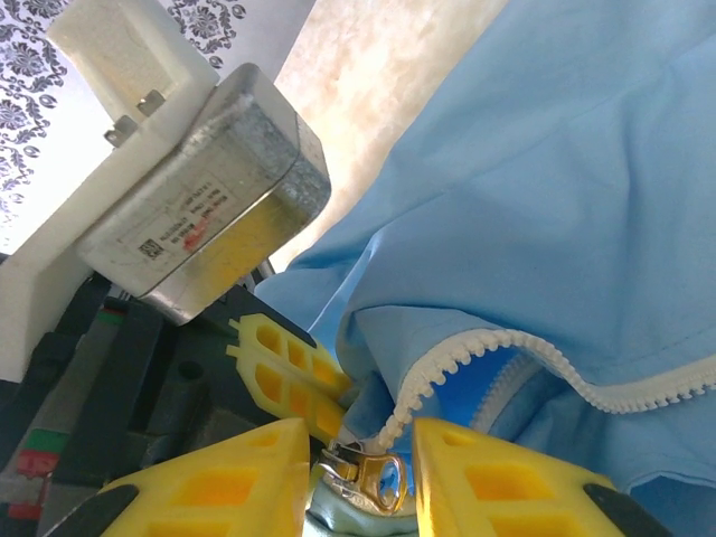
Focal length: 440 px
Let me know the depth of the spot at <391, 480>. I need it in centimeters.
It's roughly 9.2 centimeters from the lens.
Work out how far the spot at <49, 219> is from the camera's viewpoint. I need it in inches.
Roughly 2.9 inches.
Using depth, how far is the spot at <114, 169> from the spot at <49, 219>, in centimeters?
The distance is about 1.5 centimeters.
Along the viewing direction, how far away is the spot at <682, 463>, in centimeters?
Around 10.4 centimeters.
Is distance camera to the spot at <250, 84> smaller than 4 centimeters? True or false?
False.
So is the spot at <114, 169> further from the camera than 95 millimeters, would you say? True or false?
False.
